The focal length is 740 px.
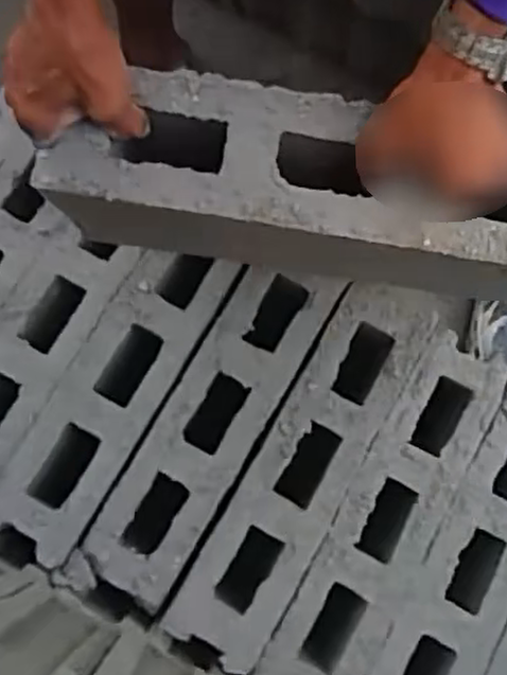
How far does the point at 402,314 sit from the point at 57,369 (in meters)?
0.36

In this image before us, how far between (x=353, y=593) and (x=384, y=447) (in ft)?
0.47

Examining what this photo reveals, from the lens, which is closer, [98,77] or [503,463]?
[98,77]

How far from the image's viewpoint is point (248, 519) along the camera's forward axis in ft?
2.46

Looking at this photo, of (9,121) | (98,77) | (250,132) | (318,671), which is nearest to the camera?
(98,77)

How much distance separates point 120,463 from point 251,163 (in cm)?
37.3

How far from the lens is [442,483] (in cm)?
75.7

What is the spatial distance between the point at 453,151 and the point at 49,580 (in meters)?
0.56

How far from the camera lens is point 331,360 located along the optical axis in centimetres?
76.6

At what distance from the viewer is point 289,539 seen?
2.447 feet

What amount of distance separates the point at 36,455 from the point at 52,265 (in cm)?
19.5

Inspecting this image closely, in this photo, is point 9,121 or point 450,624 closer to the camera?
point 450,624

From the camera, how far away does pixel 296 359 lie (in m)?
0.77

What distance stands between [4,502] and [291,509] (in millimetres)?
279

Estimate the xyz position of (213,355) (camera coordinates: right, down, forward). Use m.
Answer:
(-0.041, 0.018, 0.775)

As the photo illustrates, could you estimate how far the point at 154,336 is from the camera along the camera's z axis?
30.63 inches

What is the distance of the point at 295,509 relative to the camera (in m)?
0.75

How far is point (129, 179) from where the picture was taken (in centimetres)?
50.5

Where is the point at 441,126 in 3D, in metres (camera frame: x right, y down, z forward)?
(0.118, -0.132, 0.449)

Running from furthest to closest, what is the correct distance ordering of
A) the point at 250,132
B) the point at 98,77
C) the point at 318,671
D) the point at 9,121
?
the point at 9,121 > the point at 318,671 > the point at 250,132 > the point at 98,77

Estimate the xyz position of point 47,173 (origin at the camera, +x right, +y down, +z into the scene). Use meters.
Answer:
(-0.140, -0.112, 0.503)

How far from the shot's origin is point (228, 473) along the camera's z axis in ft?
2.48

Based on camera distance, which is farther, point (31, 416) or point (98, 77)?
point (31, 416)
